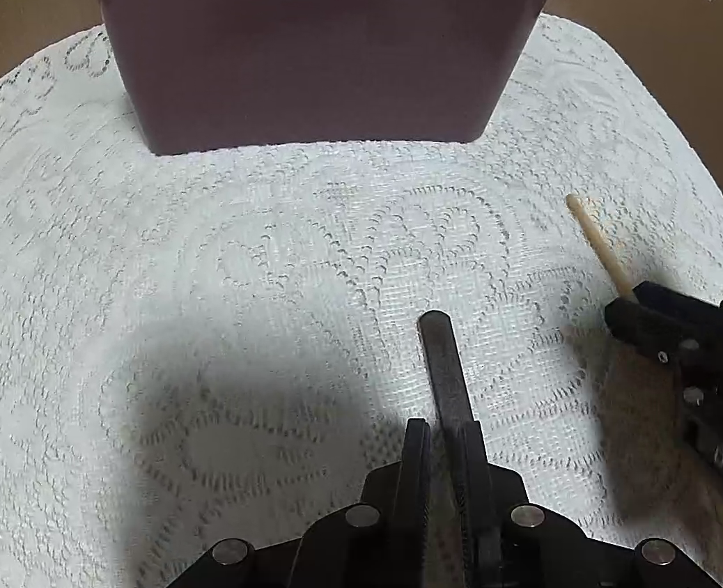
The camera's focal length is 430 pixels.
less depth (point (330, 210) vs point (251, 357))	Point (251, 357).
less depth (point (195, 1) vs point (611, 397))	Point (195, 1).
less depth (point (97, 262) vs point (313, 469))	Point (313, 469).
lens-to-point (352, 333) distance	15.0 centimetres.
